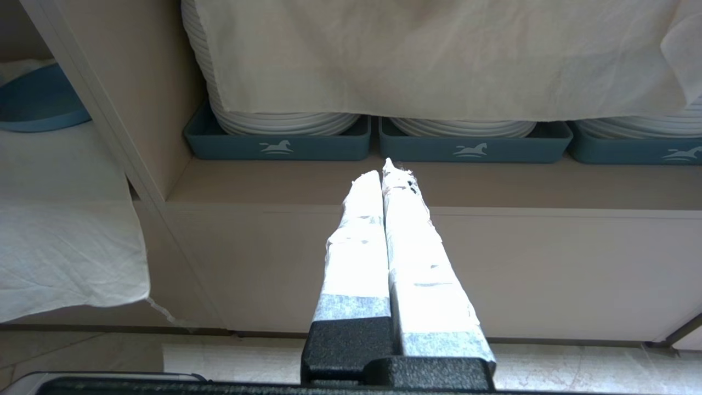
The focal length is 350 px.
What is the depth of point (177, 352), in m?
0.692
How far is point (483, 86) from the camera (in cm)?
40.5
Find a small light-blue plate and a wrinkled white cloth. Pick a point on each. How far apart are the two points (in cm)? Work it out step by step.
Small light-blue plate: pixel (42, 107), depth ≈ 45.7 cm
Wrinkled white cloth: pixel (72, 237), depth ≈ 43.1 cm
Gap in the image plane ≈ 17.9 cm
Depth gap = 45.7 - 43.1 = 2.6 cm
Straight-line distance = √(gap in the image plane² + depth gap²) = √(17.9² + 2.6²) = 18.1 cm
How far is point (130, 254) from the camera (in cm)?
44.9
